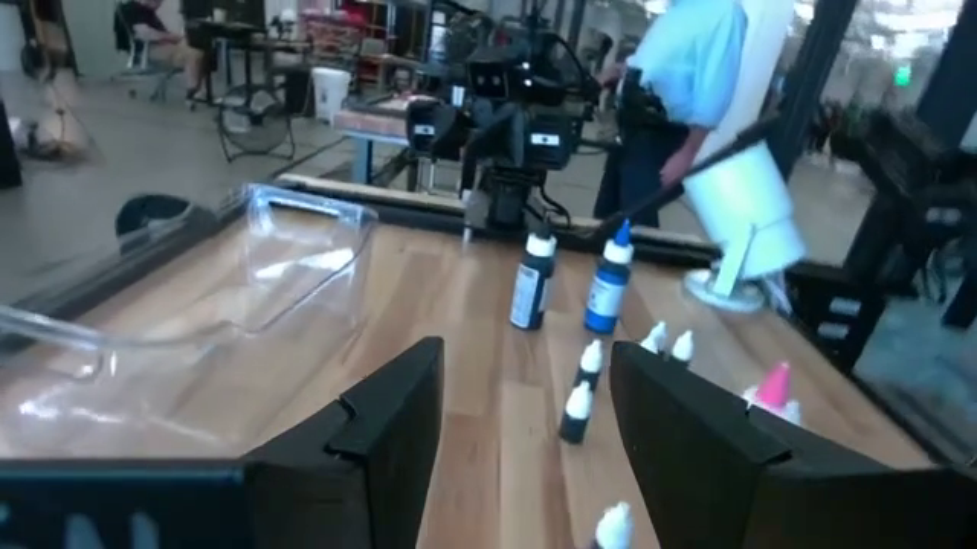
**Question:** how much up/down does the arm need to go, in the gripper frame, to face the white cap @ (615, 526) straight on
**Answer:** Down by 156 millimeters.

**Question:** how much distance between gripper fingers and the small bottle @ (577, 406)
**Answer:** 265 millimeters.

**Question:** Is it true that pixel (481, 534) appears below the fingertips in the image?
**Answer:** Yes.

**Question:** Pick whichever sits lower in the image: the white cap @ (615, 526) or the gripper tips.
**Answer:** The white cap @ (615, 526).

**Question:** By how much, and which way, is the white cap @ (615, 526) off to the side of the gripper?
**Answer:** Right by 55 millimeters.

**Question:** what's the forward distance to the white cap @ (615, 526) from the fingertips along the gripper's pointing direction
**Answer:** 102 millimeters.

